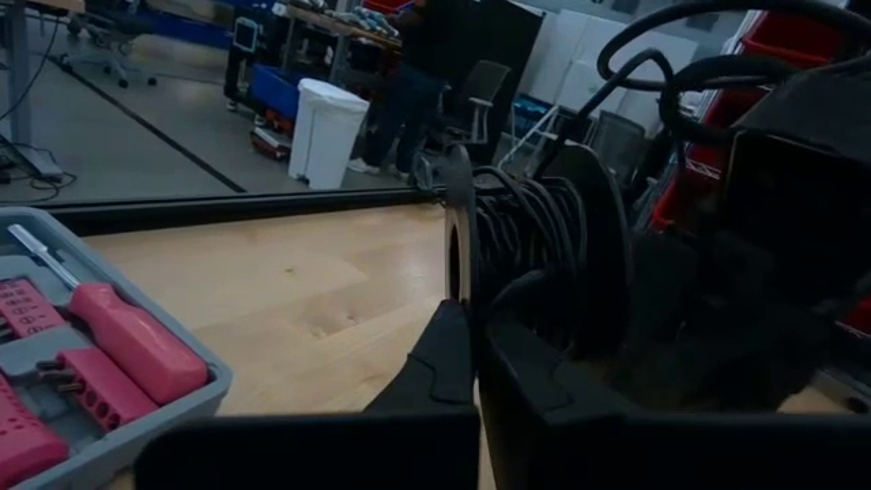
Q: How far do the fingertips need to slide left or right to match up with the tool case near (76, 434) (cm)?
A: Left 15 centimeters.
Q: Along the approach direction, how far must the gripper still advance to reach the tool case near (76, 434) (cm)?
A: Approx. 4 centimeters.
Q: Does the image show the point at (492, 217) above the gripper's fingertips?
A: Yes.
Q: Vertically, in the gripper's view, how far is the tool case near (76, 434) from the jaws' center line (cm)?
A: Down 7 centimeters.
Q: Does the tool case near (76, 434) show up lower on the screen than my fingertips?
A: Yes.
